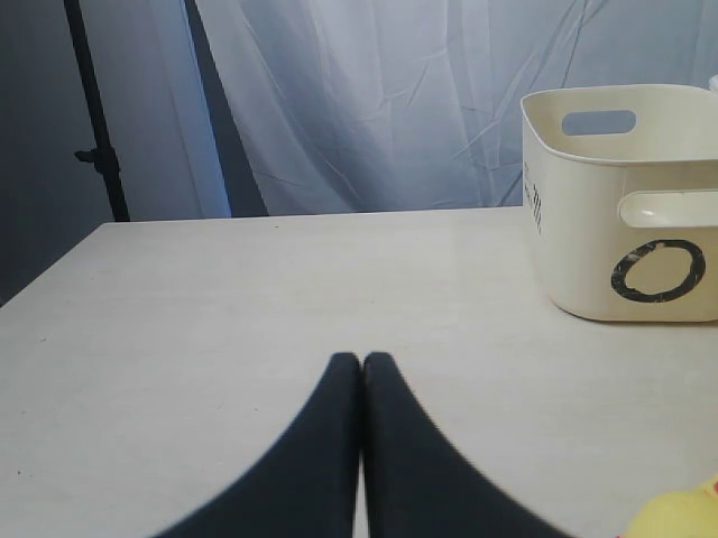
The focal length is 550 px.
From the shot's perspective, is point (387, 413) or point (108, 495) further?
point (108, 495)

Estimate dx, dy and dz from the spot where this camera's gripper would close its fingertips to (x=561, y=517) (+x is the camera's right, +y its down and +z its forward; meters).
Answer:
(0.111, 0.119, 0.187)

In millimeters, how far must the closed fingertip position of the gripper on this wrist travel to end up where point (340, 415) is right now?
32

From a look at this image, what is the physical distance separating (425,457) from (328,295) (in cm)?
45.8

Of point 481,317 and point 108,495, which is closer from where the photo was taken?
point 108,495

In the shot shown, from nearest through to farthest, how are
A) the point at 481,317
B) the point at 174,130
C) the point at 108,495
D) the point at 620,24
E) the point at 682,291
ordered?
the point at 108,495, the point at 682,291, the point at 481,317, the point at 620,24, the point at 174,130

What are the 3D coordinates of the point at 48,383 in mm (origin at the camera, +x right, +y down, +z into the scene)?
(-250, 113, 452)

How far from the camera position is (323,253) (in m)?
0.613

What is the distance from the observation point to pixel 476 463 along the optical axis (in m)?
0.344

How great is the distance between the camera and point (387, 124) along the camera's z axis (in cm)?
82.2

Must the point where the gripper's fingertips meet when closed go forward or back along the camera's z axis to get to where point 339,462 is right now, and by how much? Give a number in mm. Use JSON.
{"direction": "back", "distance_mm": 44}

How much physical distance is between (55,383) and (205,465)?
0.174 meters

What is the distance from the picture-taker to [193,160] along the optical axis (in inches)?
41.56

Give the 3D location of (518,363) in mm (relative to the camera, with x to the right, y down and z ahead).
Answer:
(123, 91, 423)

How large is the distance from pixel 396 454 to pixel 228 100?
911 millimetres

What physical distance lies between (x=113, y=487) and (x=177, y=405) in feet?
0.241

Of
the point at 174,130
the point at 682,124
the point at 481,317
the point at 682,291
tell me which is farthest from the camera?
the point at 174,130

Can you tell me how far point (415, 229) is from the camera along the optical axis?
648 mm

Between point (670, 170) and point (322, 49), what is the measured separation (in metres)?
0.550

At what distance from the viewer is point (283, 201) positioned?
0.973 metres

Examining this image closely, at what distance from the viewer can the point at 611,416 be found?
36.9 centimetres

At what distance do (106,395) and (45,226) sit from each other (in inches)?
27.96

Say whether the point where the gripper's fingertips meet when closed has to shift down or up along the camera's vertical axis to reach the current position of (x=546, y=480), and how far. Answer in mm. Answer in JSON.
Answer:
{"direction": "down", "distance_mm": 108}

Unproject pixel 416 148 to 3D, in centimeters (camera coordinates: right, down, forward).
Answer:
(8.9, -14.3, 82.6)

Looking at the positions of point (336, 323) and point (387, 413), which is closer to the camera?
point (387, 413)

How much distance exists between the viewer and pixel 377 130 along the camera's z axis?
0.831 meters

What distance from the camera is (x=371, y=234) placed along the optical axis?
646 millimetres
